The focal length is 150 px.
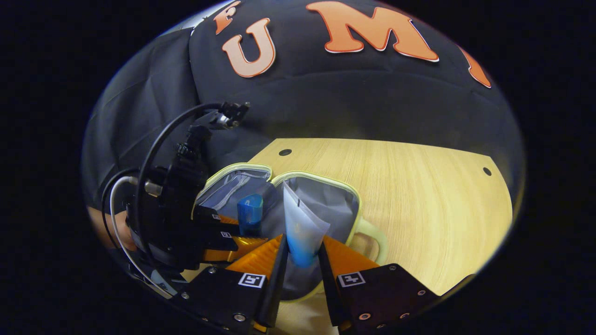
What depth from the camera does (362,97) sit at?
37.8cm

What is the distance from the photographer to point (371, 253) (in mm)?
200

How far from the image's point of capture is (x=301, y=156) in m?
0.518

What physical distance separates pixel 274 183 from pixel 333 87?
0.369 m

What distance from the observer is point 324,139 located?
1.902 ft

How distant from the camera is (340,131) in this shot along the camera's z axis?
523mm

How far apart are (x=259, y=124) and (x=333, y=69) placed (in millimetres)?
411

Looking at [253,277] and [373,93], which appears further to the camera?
[373,93]

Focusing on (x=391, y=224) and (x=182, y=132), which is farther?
(x=182, y=132)

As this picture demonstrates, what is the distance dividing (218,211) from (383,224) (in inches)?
15.72

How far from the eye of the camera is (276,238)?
133 millimetres

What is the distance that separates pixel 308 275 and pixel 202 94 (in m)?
0.921

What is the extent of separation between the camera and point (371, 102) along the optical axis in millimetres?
380

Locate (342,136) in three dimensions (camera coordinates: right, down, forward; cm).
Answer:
(16.0, -15.3, 53.8)

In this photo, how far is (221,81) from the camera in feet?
1.588

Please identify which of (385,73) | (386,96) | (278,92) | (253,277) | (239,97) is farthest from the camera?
(239,97)

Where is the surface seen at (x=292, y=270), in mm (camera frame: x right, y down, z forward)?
(-13, 181, 193)

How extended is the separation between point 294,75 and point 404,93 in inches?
14.05

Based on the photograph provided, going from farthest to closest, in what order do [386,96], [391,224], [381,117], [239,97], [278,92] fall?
[239,97] → [278,92] → [381,117] → [386,96] → [391,224]

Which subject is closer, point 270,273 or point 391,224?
point 270,273

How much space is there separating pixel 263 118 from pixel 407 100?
55.3 centimetres

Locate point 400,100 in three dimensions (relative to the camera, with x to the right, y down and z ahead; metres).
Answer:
(0.303, -0.247, 0.326)

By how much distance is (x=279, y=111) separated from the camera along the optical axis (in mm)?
537
